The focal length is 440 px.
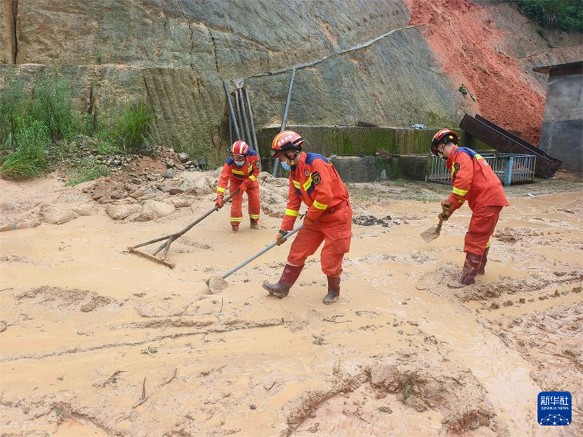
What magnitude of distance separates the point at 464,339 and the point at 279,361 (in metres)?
1.46

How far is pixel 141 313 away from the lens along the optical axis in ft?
11.6

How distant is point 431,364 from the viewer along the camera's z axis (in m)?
2.92

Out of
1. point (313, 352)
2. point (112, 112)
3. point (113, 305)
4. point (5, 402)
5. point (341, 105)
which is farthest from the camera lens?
point (341, 105)

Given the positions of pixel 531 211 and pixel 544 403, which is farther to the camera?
pixel 531 211

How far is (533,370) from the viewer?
2928mm

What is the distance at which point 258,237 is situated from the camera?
6.21 meters

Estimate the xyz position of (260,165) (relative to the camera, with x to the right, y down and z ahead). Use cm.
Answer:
(-70, -121, 1004)

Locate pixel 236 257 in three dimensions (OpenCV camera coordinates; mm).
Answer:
(-656, 471, 5285)

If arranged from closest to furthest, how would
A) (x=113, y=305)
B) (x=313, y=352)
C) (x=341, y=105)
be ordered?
(x=313, y=352), (x=113, y=305), (x=341, y=105)

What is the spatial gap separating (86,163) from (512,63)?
64.2ft

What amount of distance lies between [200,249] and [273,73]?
7280mm

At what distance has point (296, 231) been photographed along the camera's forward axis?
396 cm

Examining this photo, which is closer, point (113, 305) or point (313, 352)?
point (313, 352)

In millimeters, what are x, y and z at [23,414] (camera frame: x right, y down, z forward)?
(-1454, 1065, 2383)

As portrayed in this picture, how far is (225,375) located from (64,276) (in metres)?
2.50

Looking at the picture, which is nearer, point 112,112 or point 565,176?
point 112,112

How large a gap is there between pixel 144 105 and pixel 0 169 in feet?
10.1

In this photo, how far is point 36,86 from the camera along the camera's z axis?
8.44m

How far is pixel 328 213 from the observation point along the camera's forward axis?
3811 millimetres

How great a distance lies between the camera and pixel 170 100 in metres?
9.75

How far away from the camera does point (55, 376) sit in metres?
2.72

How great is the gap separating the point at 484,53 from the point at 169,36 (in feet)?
48.6
